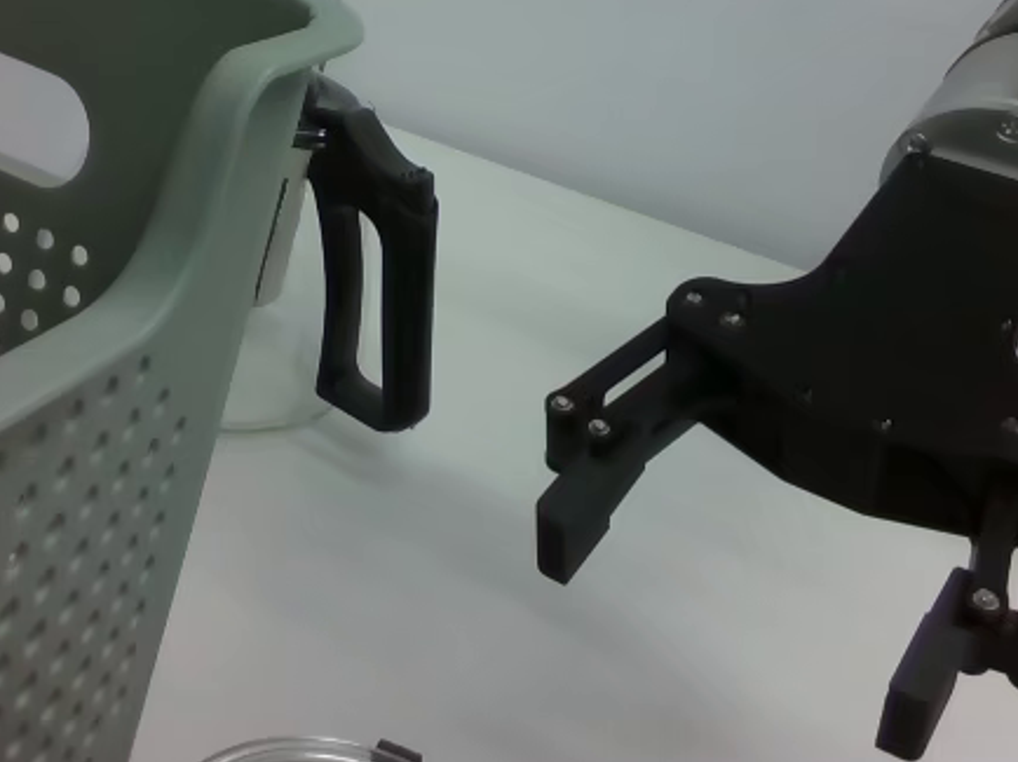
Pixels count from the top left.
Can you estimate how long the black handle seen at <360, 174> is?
10.8 cm
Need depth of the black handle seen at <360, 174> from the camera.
46.1 cm
